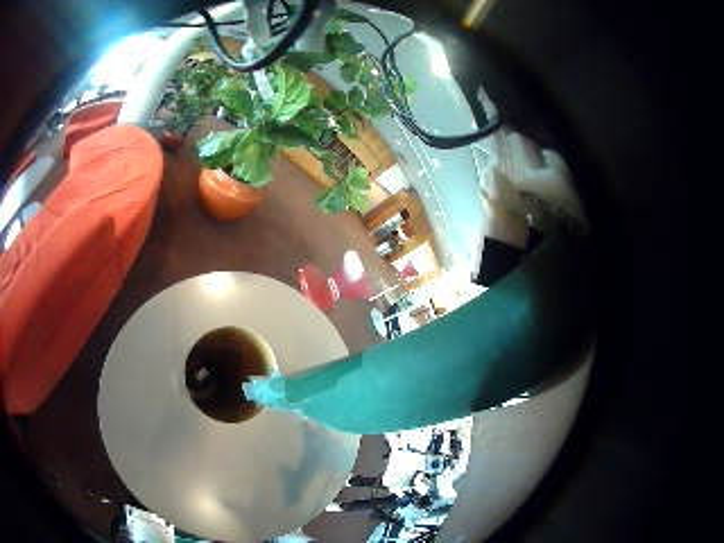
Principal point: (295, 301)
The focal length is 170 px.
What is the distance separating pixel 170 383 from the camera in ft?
0.99

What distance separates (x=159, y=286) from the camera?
98.0cm

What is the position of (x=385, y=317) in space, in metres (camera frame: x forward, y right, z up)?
(3.378, 1.956, -0.364)

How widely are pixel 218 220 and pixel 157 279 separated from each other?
92.7 centimetres

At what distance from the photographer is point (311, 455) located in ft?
1.38

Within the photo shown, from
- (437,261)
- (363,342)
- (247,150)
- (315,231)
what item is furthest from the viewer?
(437,261)

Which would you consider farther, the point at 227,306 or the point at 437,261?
the point at 437,261

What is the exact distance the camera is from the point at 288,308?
0.64m

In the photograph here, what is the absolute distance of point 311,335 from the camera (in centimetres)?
65.8

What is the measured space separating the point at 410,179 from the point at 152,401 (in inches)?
297.13

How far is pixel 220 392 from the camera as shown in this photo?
0.25m

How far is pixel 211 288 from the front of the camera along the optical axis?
47.3 centimetres

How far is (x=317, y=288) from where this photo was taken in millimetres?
1491

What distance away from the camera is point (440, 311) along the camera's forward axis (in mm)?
4288

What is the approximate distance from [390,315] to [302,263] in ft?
8.01

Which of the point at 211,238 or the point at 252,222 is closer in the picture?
the point at 211,238

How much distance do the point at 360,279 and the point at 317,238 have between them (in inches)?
75.20

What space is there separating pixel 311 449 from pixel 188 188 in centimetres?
237.4

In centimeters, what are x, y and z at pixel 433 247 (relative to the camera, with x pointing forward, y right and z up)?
(485.4, 497.1, 192.6)

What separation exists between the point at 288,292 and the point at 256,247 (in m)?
1.32

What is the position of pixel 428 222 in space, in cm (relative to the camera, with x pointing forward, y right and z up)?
(486.8, 495.6, 291.1)

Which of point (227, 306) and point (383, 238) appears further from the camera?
point (383, 238)

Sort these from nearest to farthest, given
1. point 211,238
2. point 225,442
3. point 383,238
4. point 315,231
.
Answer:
point 225,442
point 211,238
point 315,231
point 383,238
